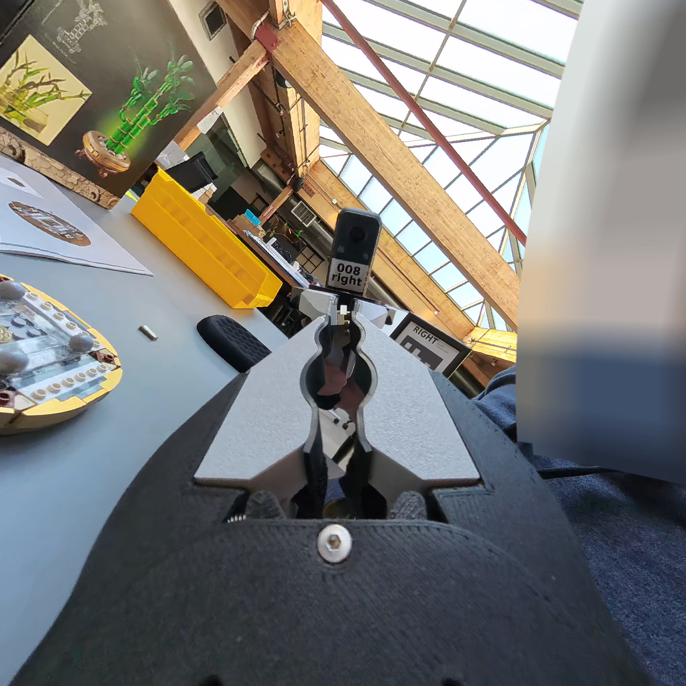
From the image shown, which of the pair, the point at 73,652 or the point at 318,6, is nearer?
the point at 73,652

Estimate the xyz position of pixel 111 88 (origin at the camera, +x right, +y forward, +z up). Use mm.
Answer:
(-288, 358, 317)

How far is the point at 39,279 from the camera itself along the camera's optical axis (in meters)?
0.210

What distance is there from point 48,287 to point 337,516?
10.62 inches

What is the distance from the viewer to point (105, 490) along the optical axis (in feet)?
0.438

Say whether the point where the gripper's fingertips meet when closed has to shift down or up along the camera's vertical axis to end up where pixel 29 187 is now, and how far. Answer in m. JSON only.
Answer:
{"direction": "up", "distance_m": 0.154}

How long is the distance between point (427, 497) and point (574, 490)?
0.176 m

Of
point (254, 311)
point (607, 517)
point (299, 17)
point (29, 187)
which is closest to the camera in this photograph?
point (607, 517)

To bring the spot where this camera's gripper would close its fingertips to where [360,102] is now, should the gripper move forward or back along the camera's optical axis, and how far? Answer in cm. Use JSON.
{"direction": "forward", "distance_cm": 400.8}

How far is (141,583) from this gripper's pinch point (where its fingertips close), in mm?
123

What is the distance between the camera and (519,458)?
0.068 metres

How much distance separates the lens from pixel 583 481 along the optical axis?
0.177 m

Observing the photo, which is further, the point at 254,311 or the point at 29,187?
the point at 254,311

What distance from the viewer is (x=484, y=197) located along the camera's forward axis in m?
4.463

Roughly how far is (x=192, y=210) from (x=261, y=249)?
49.46 inches

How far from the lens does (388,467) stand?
6.8 centimetres

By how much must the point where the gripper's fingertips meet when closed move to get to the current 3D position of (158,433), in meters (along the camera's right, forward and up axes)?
(-0.117, 0.031, -0.072)

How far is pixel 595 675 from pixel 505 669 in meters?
0.011

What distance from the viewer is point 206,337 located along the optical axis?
13.97 inches

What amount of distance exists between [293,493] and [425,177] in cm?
517.9

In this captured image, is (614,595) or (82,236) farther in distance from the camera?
(82,236)

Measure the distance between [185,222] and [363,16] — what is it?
6171 millimetres

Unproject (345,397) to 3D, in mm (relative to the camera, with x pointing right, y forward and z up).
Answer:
(3, 286, -54)

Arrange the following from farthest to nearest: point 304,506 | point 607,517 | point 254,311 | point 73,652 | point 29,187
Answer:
point 254,311 → point 29,187 → point 304,506 → point 607,517 → point 73,652

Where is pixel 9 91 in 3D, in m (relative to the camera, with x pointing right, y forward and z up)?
(-0.347, 0.299, 0.261)

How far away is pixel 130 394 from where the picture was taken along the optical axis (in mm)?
191

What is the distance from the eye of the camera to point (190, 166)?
7.224 ft
